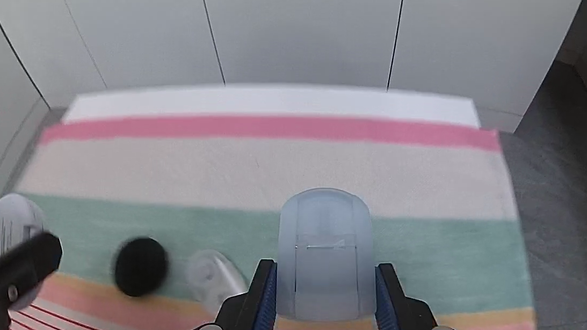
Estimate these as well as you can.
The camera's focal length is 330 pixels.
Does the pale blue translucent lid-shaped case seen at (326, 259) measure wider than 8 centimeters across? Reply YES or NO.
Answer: NO
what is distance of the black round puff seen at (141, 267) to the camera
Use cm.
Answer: 24.3 centimeters
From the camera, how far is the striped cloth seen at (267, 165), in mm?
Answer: 310 millimeters
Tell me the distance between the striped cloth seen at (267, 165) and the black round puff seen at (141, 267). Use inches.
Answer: 5.9 inches
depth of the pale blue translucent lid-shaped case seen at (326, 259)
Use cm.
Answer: 13.4 centimeters
